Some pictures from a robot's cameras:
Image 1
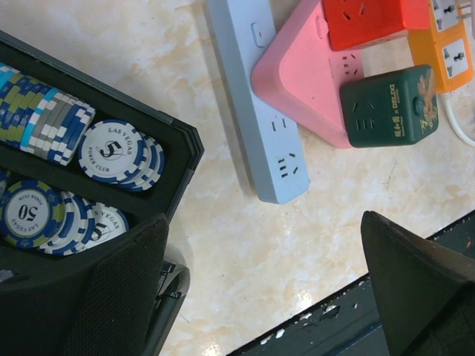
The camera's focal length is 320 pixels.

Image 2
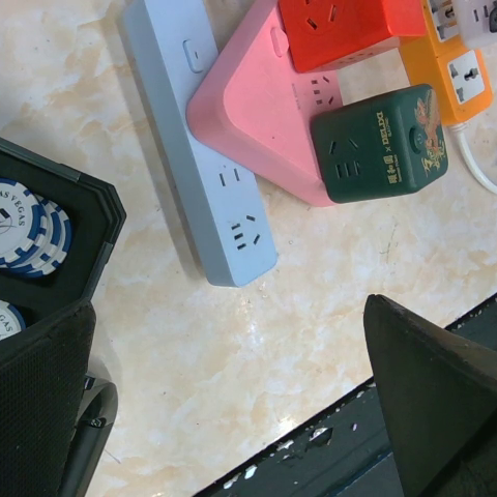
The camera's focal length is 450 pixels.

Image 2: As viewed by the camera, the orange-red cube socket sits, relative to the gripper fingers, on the right.
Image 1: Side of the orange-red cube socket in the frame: right.
